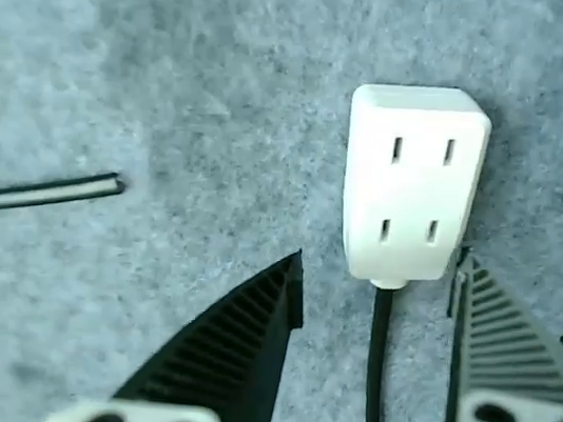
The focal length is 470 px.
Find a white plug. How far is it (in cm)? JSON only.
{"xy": [418, 139], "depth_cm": 10.6}
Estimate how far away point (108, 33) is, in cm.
10.7
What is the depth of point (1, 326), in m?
0.146
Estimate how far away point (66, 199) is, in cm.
12.5
